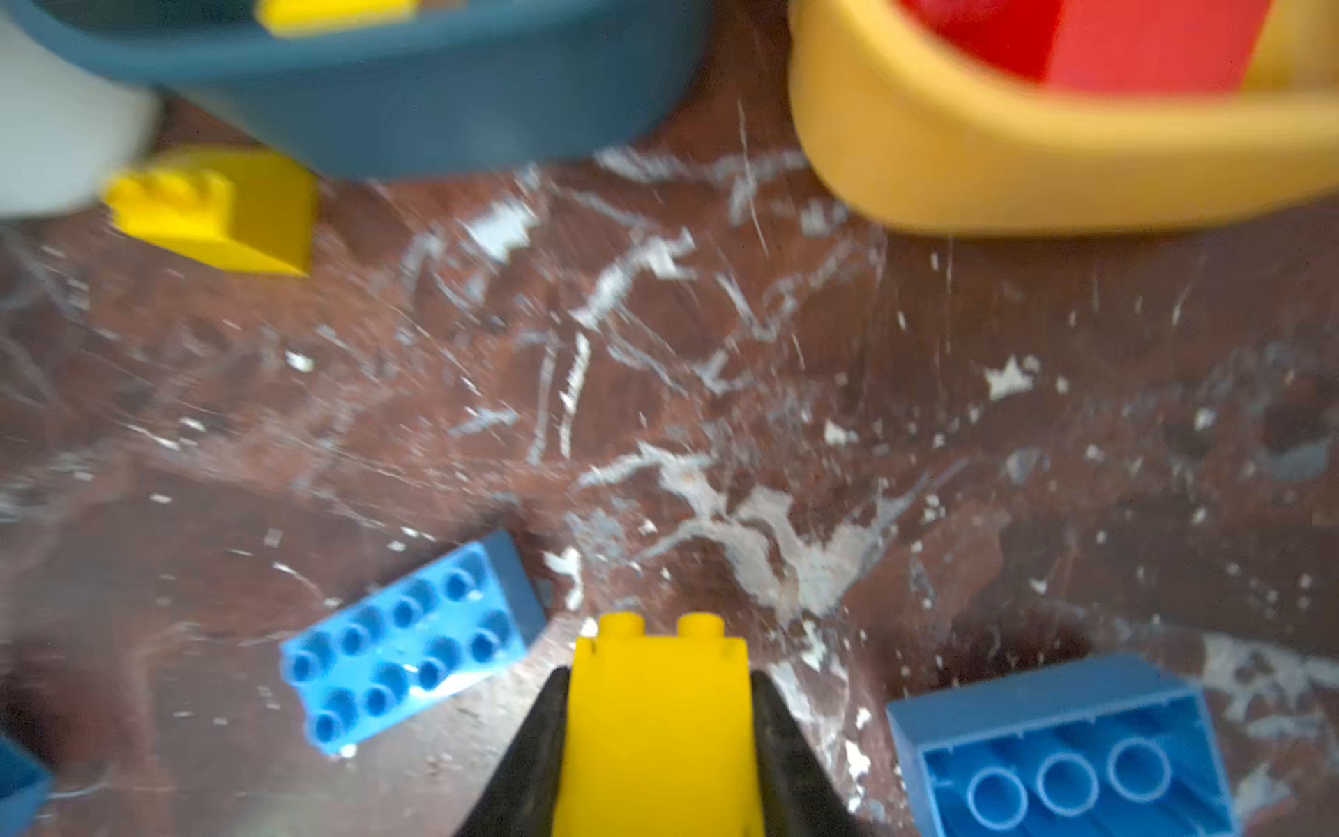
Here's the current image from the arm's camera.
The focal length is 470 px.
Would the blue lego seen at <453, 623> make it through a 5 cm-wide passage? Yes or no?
yes
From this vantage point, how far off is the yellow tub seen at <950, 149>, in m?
Close to 0.088 m.
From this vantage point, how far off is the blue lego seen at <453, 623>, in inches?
I'd say 5.0 in.
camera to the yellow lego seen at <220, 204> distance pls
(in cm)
That's 12.8 cm.
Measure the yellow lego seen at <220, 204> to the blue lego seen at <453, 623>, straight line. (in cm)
Estimated: 12.3 cm.
